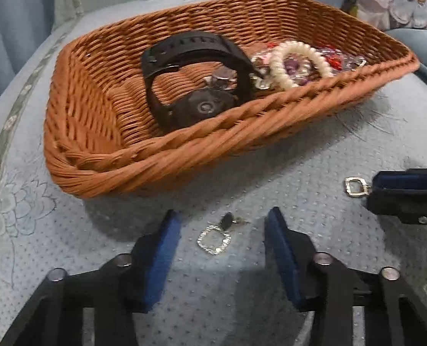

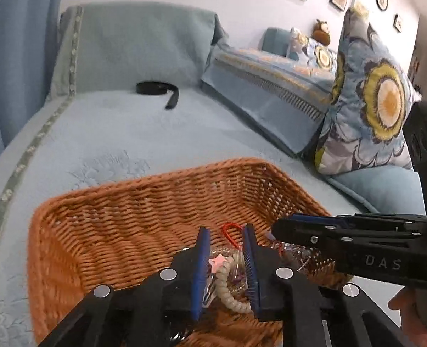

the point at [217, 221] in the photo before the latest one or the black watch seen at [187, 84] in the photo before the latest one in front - the point at [217, 221] in the photo before the latest one
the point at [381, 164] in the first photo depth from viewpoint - 5.5 in
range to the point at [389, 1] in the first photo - 9.9 in
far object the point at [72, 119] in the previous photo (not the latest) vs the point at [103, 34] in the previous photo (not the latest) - the point at [103, 34] in the previous photo (not the latest)
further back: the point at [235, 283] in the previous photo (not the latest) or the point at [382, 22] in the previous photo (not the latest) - the point at [382, 22] in the previous photo (not the latest)
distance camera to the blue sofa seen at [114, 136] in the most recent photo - 17.5 in
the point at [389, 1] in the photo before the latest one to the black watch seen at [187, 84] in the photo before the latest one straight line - 17.0 in
